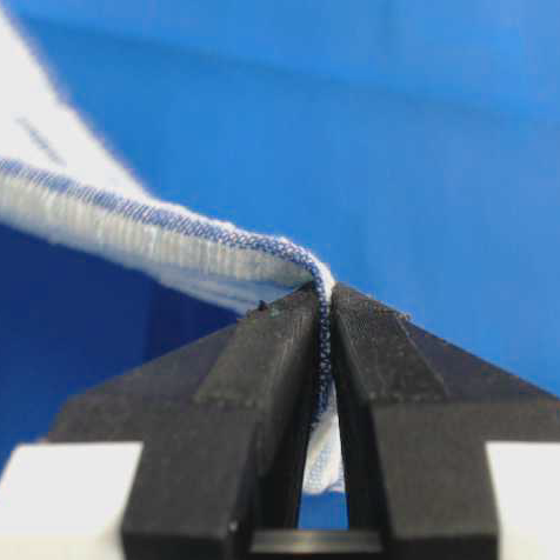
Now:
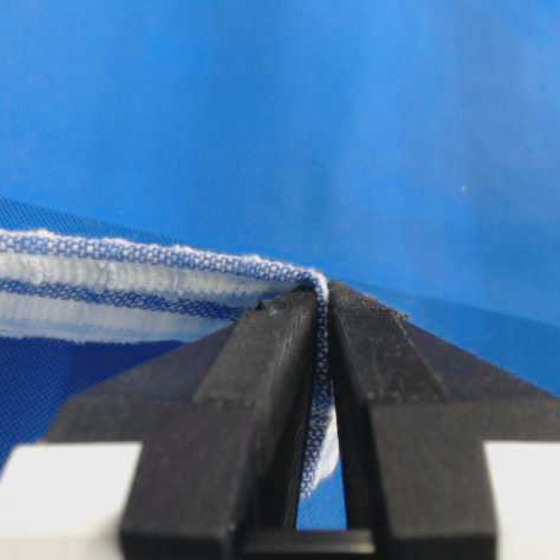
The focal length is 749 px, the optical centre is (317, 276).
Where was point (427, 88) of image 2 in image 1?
out of view
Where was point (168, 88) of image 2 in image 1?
out of view
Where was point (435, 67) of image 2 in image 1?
out of view
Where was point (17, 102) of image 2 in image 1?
out of view
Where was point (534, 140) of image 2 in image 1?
out of view
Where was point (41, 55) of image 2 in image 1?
out of view
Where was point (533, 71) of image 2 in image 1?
out of view
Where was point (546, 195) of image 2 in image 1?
out of view
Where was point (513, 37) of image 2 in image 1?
out of view
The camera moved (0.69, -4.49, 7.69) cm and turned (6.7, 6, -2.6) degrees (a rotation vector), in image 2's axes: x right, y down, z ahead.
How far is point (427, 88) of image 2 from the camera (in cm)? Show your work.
Match in image 1: out of view, so can't triangulate
Depth by eye ≈ 36.7 cm
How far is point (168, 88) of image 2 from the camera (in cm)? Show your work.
Match in image 1: out of view, so can't triangulate
Depth by eye ≈ 30.8 cm
